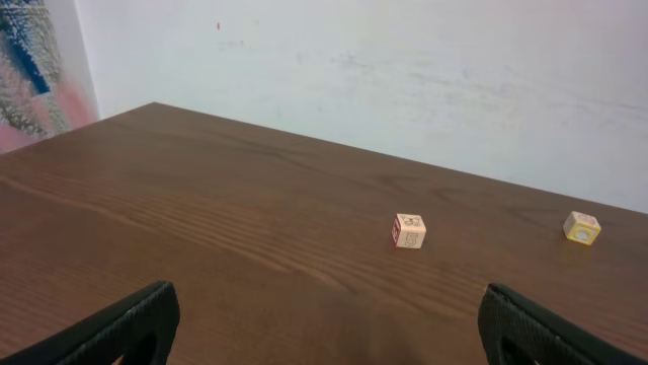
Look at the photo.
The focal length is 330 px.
### What distance along the pointing axis separates the jaws from the block at <408, 231>, in inches? Round it.
10 in

### how far sideways is the block at <408, 231> from the tool tip
(in inches) Round it.
right by 4 in

